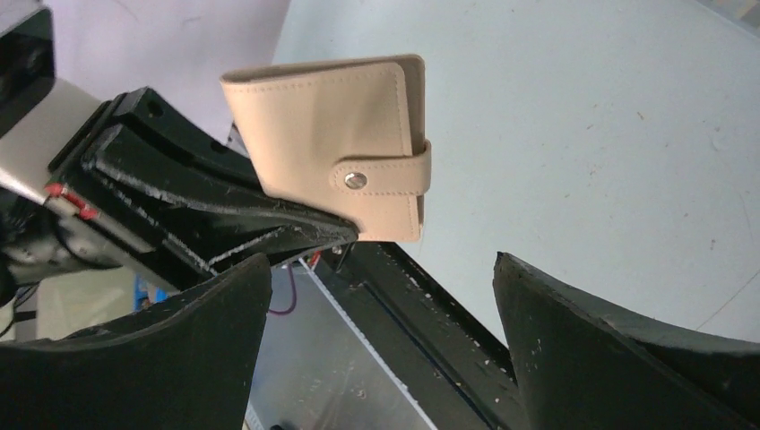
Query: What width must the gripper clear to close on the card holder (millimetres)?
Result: roughly 82 mm
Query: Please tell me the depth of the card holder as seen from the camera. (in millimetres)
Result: roughly 159 mm
